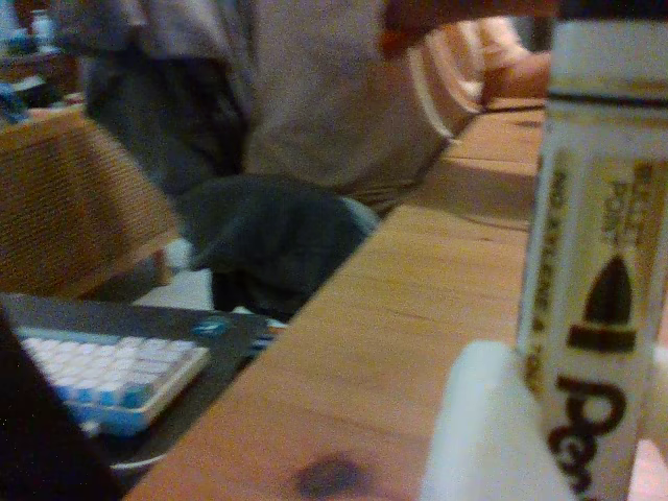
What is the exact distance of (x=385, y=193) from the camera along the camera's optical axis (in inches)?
14.11

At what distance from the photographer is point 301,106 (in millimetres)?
320

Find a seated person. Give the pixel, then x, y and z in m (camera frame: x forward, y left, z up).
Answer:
[271,158], at (0.346, 0.074, 0.124)

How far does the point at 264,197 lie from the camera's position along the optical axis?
1.038ft

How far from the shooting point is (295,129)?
0.330 metres

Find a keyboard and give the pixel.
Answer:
[103,377]

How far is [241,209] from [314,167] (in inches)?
4.44

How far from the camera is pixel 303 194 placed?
1.038ft

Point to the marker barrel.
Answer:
(595, 314)

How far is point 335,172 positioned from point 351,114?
0.243 feet

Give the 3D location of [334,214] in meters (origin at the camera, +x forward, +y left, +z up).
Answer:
(0.313, -0.010, 0.044)

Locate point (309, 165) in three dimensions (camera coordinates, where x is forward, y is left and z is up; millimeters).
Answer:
(349, 23, 115)

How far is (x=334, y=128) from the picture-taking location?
0.333 metres

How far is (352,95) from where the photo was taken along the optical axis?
318 mm

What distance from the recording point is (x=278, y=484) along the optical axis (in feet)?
0.331
